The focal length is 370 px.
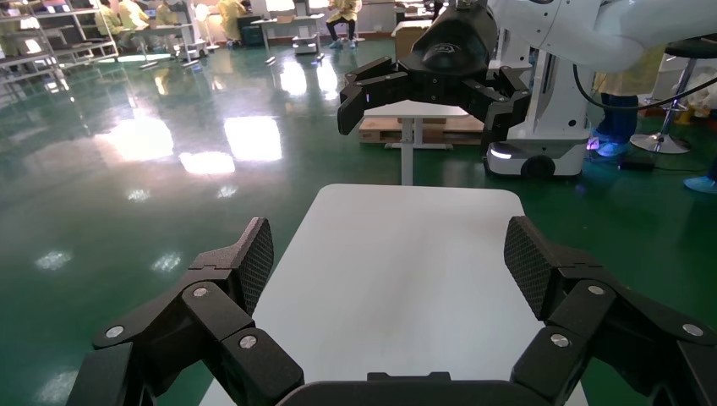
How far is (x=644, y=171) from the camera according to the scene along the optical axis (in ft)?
6.90

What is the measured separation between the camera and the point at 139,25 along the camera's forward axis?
4.73m

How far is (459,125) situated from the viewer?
2534 mm
